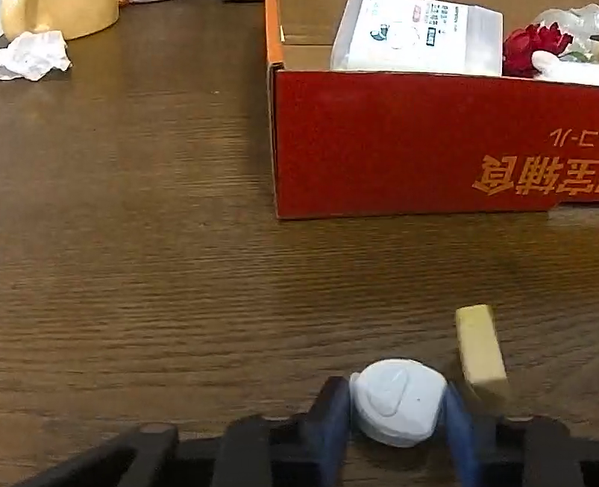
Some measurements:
The spot at pixel column 521, row 130 appears at a camera distance of 21.7 centimeters.
From the camera's viewpoint, the closer of the spot at pixel column 235, row 265 and the spot at pixel column 171, row 393 is the spot at pixel column 171, row 393.
The vector from the spot at pixel column 447, row 197 to the spot at pixel column 521, row 130 has a length of 4.5 centimeters.
In this image, the depth of the spot at pixel column 447, row 197 is roughly 24.1 centimeters.
The depth of the spot at pixel column 235, row 142 is 30.0 centimeters.
The spot at pixel column 118, row 183 sits 27.0 centimeters from the camera.
